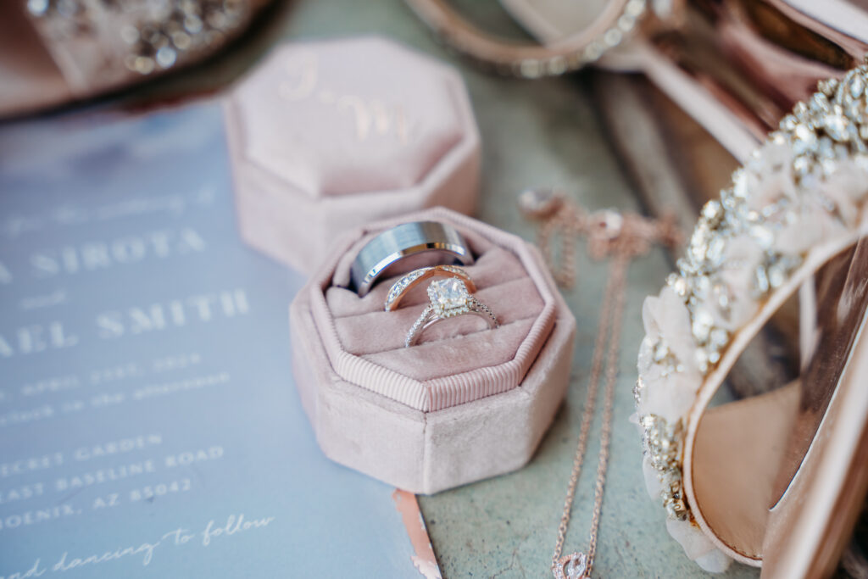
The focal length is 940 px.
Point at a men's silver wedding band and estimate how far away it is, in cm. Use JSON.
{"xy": [406, 248], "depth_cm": 18.6}
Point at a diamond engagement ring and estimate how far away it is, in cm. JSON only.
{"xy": [447, 308], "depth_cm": 17.7}
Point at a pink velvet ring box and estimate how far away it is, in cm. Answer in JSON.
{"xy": [436, 376], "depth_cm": 17.6}
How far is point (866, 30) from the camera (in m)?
0.179
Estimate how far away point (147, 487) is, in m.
0.191
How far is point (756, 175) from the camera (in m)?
0.153
